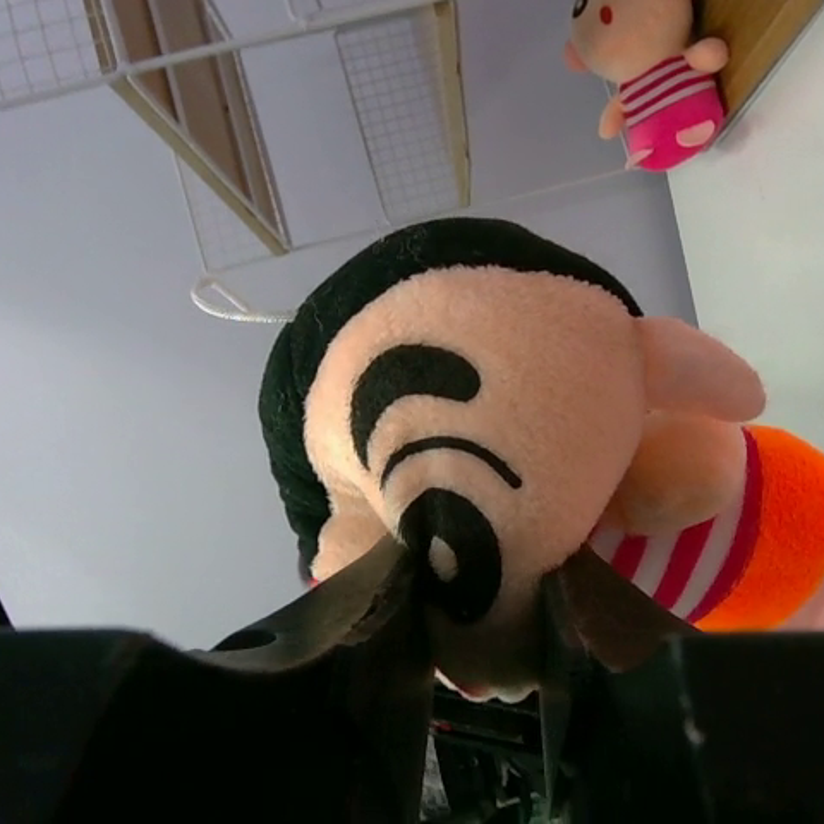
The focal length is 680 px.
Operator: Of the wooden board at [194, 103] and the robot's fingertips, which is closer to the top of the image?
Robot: the wooden board at [194, 103]
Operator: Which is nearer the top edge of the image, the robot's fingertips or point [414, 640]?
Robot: the robot's fingertips
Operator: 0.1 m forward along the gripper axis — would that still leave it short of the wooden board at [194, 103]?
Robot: yes
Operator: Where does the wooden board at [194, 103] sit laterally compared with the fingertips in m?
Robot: 0.186 m to the left
